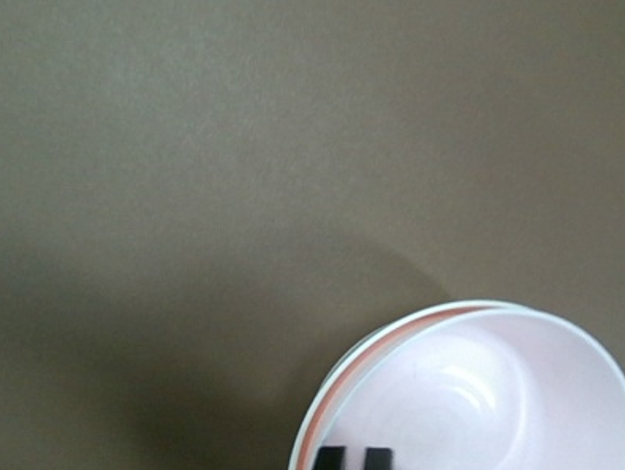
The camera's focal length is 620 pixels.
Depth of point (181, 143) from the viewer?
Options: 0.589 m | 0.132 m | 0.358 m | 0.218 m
0.218 m
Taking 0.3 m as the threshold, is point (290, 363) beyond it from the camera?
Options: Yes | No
No
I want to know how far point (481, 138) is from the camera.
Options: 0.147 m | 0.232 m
0.232 m
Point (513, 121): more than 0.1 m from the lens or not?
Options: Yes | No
Yes
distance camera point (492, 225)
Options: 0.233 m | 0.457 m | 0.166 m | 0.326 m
0.233 m
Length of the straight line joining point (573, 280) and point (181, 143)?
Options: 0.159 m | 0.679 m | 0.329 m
0.159 m
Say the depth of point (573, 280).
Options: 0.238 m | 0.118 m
0.238 m
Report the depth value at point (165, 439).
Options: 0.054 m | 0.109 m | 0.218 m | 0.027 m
0.218 m
